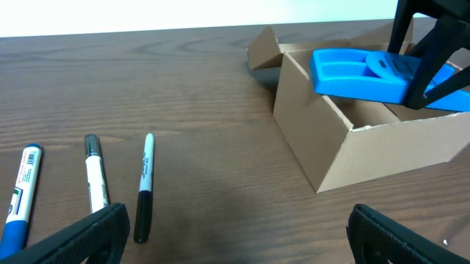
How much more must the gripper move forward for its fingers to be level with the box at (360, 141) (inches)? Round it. 5 inches
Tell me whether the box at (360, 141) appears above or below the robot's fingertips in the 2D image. above
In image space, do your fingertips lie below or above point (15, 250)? above
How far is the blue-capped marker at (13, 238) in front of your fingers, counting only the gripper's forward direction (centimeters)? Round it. 7 centimeters
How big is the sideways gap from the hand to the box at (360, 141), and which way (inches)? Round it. 4 inches to the right
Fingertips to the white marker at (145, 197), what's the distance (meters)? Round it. 0.17 meters
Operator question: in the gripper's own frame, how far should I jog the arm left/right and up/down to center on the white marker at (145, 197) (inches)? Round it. 4 inches to the left, 4 inches down
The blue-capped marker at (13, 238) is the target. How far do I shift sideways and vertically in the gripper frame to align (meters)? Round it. 0.19 meters to the left, 0.10 meters down
